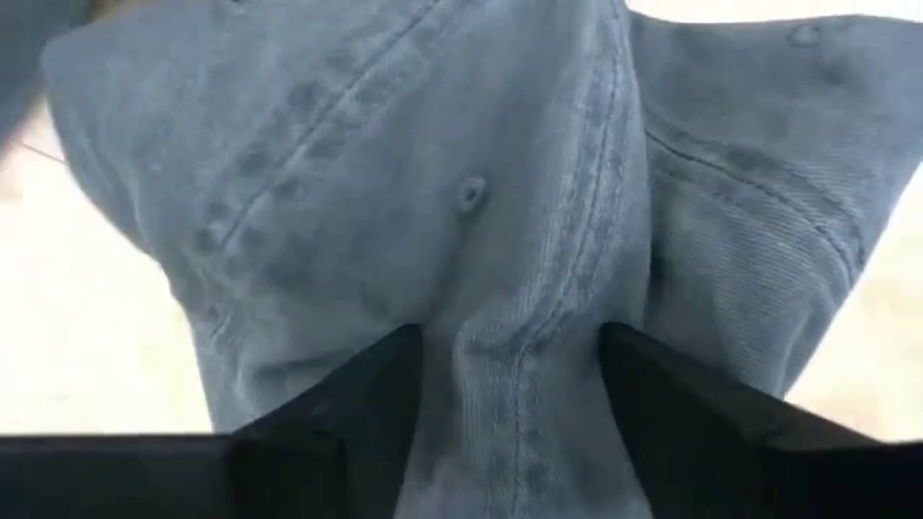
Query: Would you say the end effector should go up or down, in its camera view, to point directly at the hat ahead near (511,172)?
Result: up
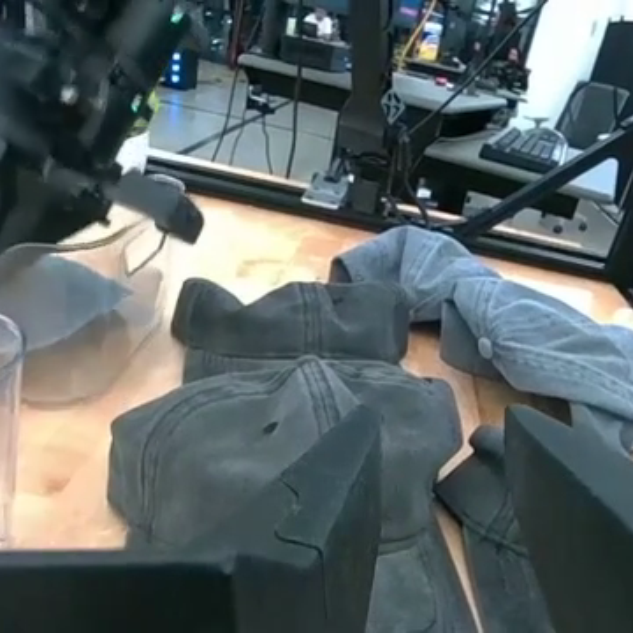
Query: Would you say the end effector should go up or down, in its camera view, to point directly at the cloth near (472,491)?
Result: down
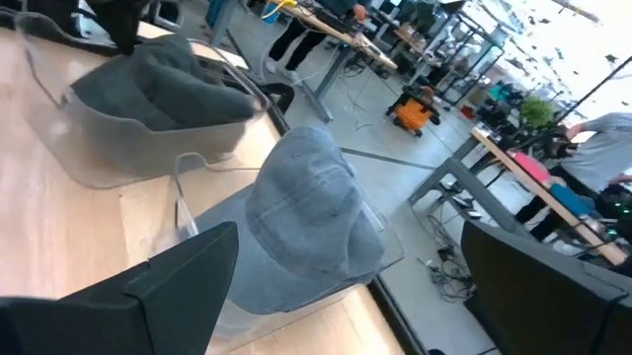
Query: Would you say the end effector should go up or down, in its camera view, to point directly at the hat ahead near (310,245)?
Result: down
